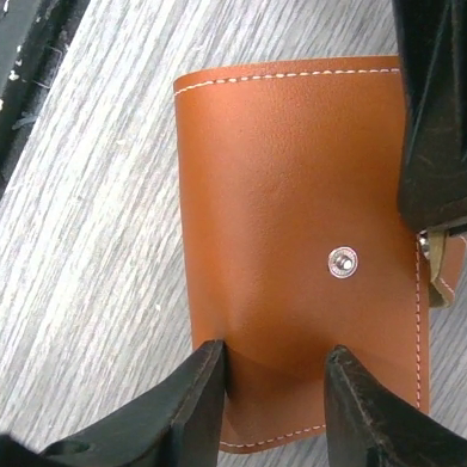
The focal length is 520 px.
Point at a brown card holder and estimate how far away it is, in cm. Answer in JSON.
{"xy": [288, 124], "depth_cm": 12.6}
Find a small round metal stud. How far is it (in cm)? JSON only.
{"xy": [344, 256], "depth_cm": 13.7}
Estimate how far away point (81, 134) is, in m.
0.157
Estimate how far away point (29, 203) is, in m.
0.160
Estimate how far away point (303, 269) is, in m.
0.136
